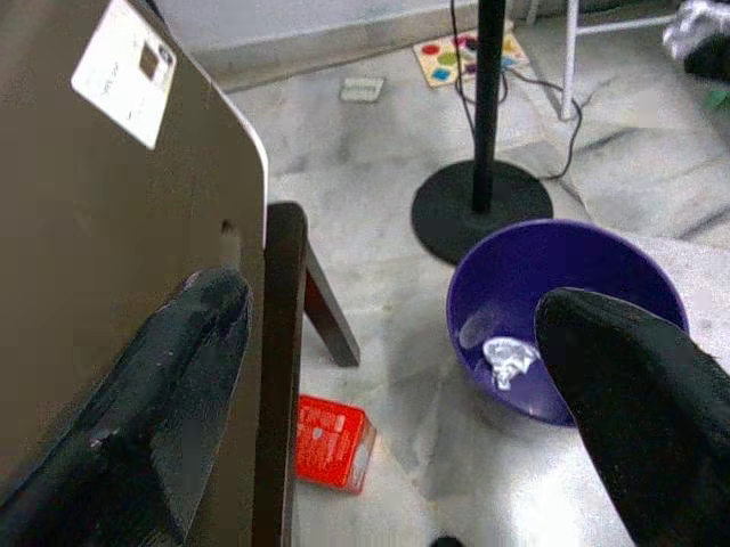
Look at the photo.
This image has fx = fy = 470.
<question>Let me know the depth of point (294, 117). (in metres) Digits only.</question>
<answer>1.219</answer>
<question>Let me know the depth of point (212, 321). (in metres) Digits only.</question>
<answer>0.076</answer>
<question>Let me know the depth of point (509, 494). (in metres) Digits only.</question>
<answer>0.714</answer>
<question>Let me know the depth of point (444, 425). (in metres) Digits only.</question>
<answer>0.777</answer>
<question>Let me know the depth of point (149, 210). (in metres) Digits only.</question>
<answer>0.243</answer>
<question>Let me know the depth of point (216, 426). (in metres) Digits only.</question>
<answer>0.085</answer>
